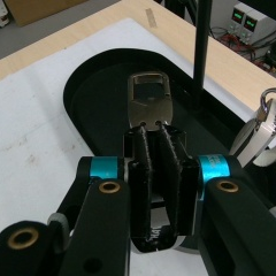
Estimate depth: the spot at (65, 191). (Unit: centimetres) A rough figure will do.
28 centimeters
How far from the camera would you say the spot at (95, 45) is? (Unit: centimetres) A rough figure will do.
43 centimeters
Tell me how far it is between the spot at (90, 141) and the spot at (65, 191). (Unit: centimetres) A rough figure will do.
7 centimeters
Tell me which of the spot at (65, 91) and the spot at (239, 21) sits nearer to the lens.
The spot at (65, 91)
what is distance of the spot at (179, 175) to the camera
(Unit: centimetres) A rough figure will do.
8 centimeters
Pick the nearer of the spot at (86, 37) and the spot at (90, 141).
The spot at (90, 141)
What's the straight distance from the spot at (179, 175) over to the spot at (239, 21)? (Unit: centimetres) A rough figure will do.
144 centimeters
